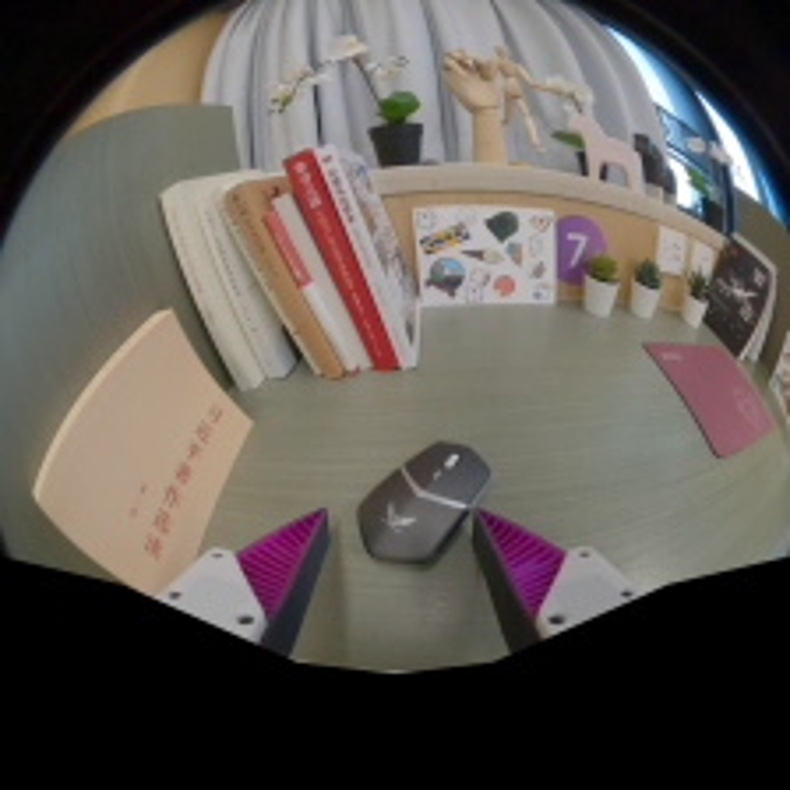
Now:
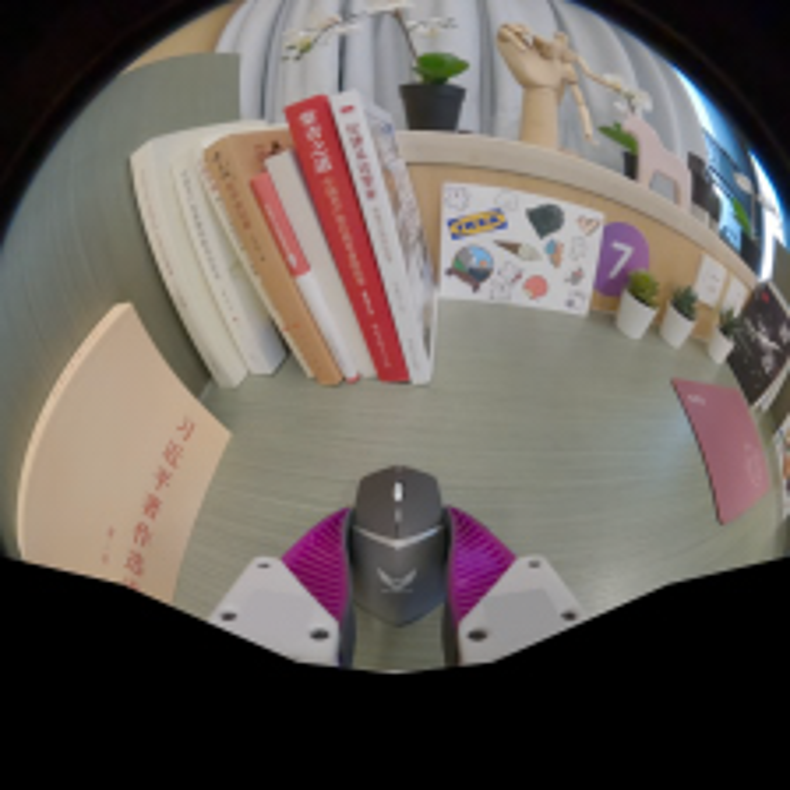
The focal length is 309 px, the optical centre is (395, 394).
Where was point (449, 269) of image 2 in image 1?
[427, 281]
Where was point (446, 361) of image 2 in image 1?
[429, 351]
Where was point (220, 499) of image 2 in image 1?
[244, 471]
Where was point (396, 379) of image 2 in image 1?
[388, 366]
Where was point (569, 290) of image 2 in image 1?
[534, 284]
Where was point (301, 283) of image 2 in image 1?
[306, 292]
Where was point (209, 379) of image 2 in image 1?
[232, 384]
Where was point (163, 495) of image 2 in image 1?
[194, 465]
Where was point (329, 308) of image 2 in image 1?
[329, 311]
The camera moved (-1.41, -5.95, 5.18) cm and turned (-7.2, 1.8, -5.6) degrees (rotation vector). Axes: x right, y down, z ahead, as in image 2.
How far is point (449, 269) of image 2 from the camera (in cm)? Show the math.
In image 1: (427, 281)
Lens distortion: too large to triangulate
Estimated depth ~ 35.5 cm
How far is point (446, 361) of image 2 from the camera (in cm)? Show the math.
In image 1: (429, 351)
Lens distortion: small
Without the rotation = (429, 351) rotated by (7.2, -1.8, 5.6) degrees = (426, 314)
Shift in y = 314 - 361 = -47 px
Pixels from centre = 314 - 394 = -80 px
Depth = (focal length * move down - pixels from centre * move ahead) / shift = (309 * (-5.95) - (-80) * 5.18) / (-47) = (-1838.55 - (-414.4)) / (-47) = -1424.15 / (-47) = 30.3 cm
